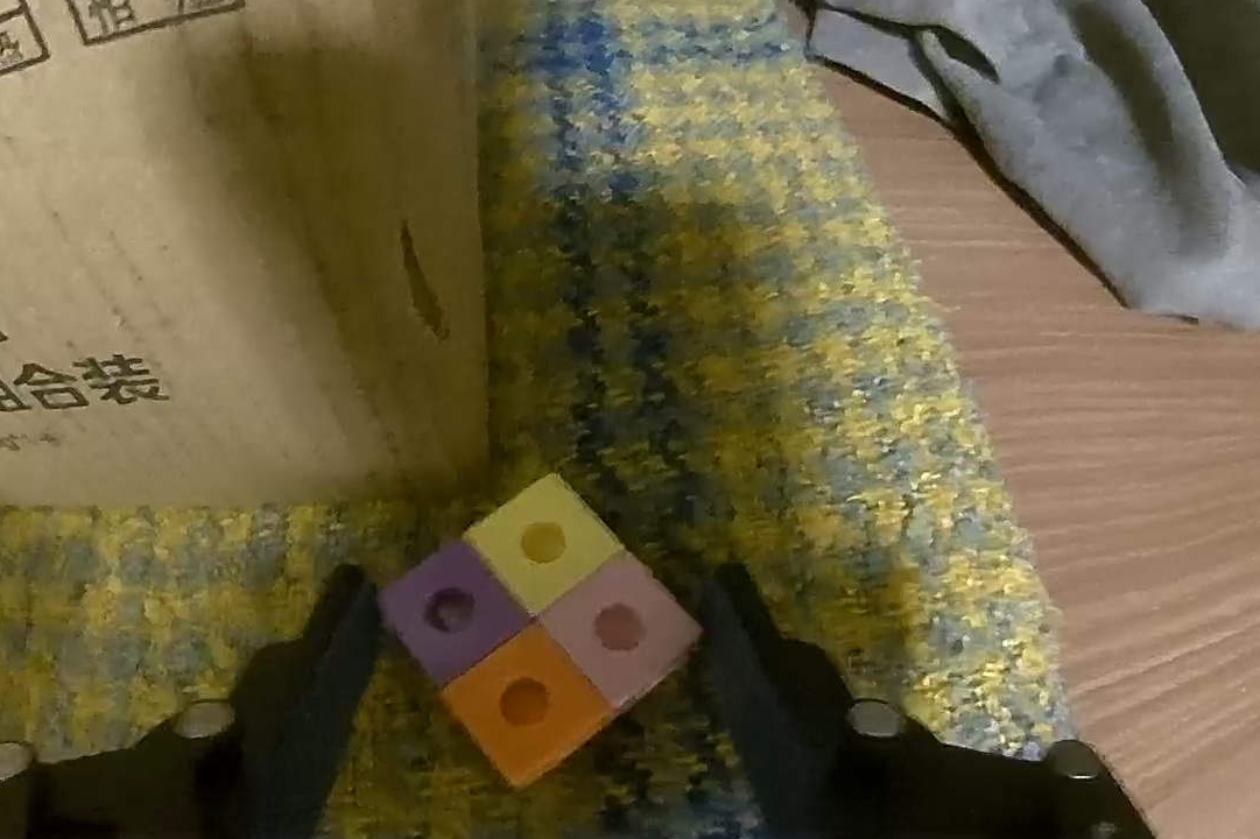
Claim one: the colored block @ (523,702) is longer than the small four-coloured block @ (536,627). Claim two: the colored block @ (523,702) is shorter than the small four-coloured block @ (536,627). Which one can be accepted, claim two or claim one?
claim two
If the robot must push one through a tight opening, which is the riskier choice, the small four-coloured block @ (536,627) or the colored block @ (523,702)?
the small four-coloured block
If you stood beside the camera facing the same way as the lens, which side is the cardboard box @ (37,112) on, left or right?
left
